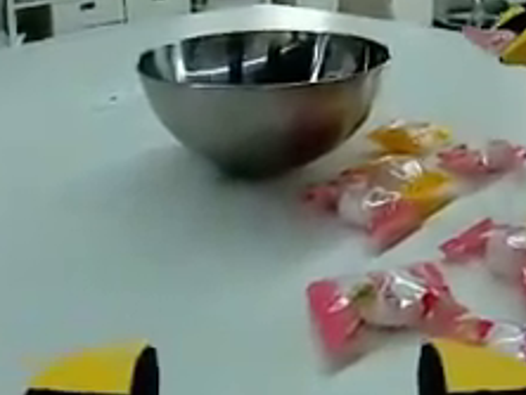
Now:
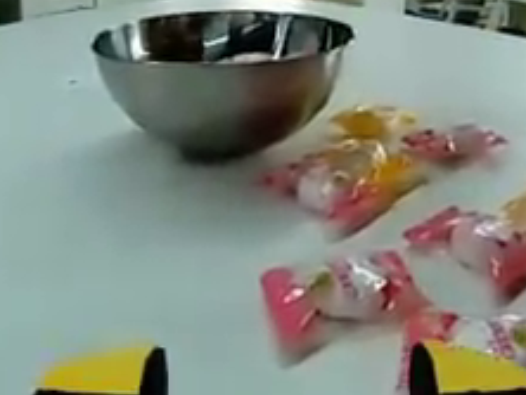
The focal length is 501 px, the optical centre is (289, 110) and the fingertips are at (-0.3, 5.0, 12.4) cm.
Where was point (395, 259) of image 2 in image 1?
[432, 270]
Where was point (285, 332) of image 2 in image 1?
[330, 341]
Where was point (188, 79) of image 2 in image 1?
[231, 100]
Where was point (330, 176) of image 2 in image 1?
[369, 191]
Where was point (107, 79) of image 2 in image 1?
[151, 99]
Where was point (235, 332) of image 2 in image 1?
[276, 342]
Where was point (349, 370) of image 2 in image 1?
[387, 376]
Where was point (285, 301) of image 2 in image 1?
[330, 311]
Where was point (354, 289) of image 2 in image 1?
[395, 299]
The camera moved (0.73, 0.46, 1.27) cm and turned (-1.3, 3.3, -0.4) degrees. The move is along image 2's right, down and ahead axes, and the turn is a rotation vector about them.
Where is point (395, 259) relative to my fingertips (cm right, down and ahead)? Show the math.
Same point in image 1: (432, 270)
Lens distortion: too large to triangulate
Estimated depth ≈ 24.1 cm
Right of the camera ≈ 5.4 cm
Down from the camera ≈ 7.5 cm
From the fingertips = (right, down, depth) − fingertips = (5.4, 7.5, 24.1) − (-0.3, 5.0, 12.4) = (5.7, 2.5, 11.7) cm
If I closed now, would that point be between the fingertips? no
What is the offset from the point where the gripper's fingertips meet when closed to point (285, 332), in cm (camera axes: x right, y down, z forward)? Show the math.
Same point in image 1: (330, 341)
Lens distortion: too large to triangulate
Estimated depth ≈ 19.7 cm
Right of the camera ≈ -0.2 cm
Down from the camera ≈ 9.4 cm
From the fingertips = (right, down, depth) − fingertips = (-0.2, 9.4, 19.7) − (-0.3, 5.0, 12.4) = (0.1, 4.4, 7.3) cm
If I closed now, would that point be between the fingertips? no
